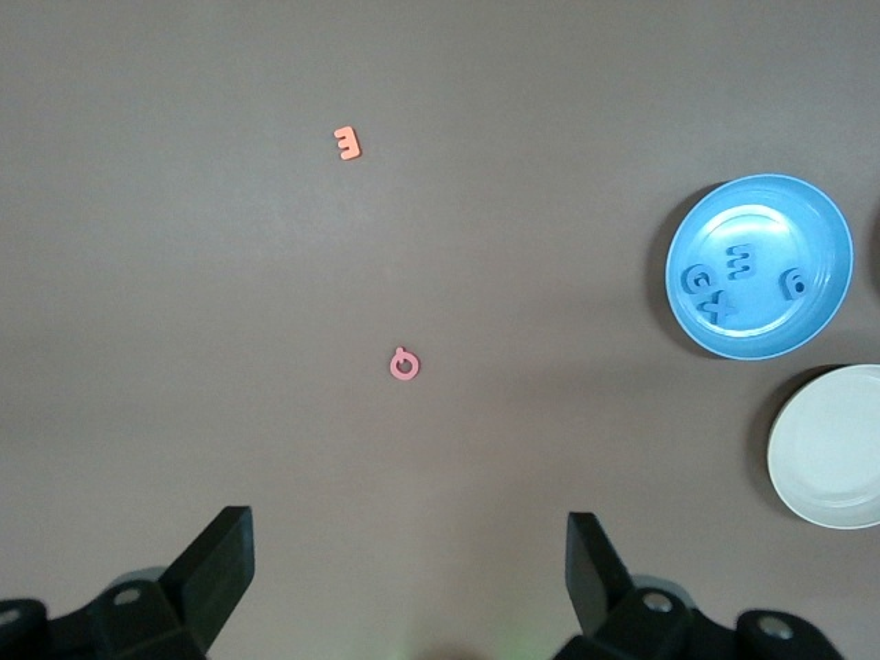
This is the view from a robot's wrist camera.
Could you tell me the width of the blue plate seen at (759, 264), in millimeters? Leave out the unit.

199

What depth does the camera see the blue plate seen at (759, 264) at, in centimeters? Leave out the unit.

58.8

